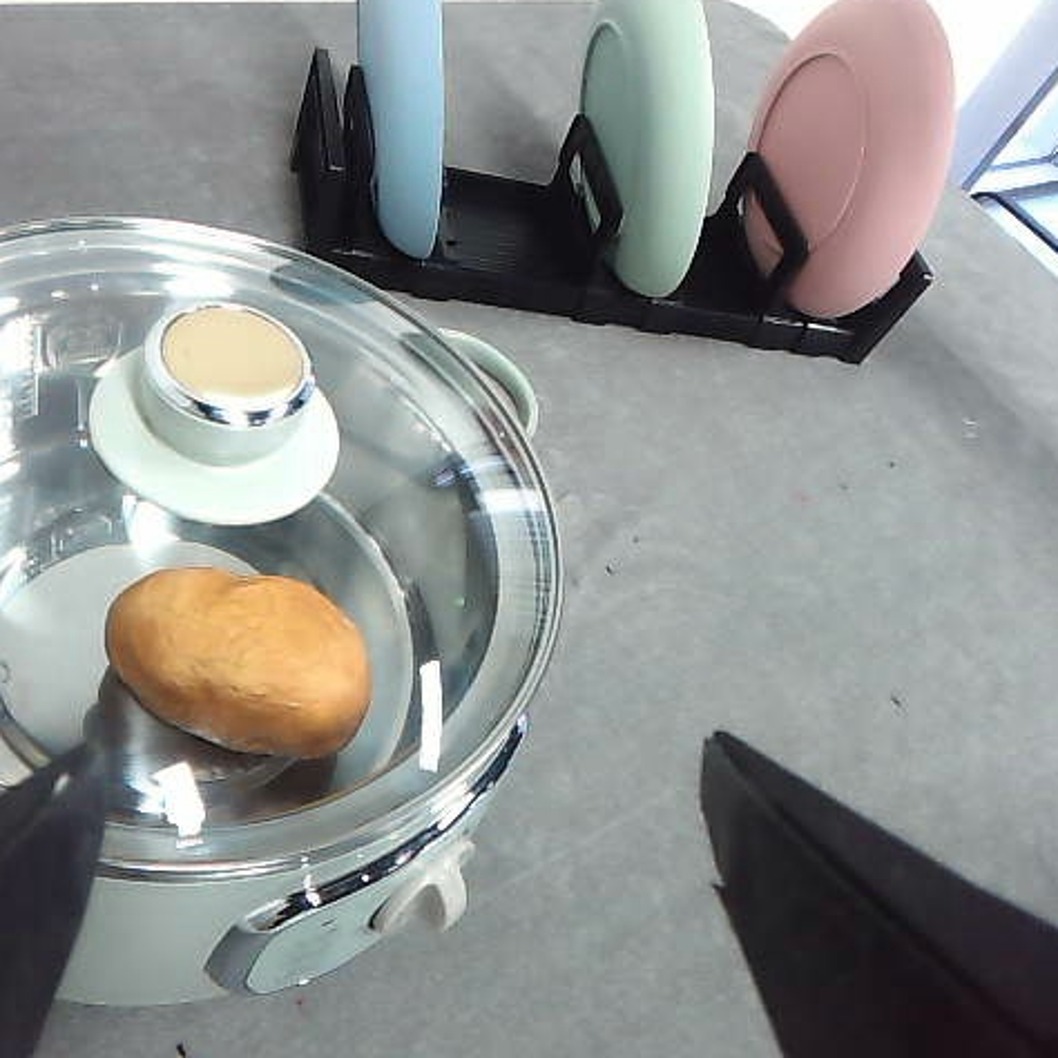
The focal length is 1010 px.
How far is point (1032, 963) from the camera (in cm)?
7.6
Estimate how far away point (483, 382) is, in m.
0.388
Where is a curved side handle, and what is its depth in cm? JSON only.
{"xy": [496, 367], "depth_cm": 42.3}
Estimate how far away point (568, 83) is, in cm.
86.1
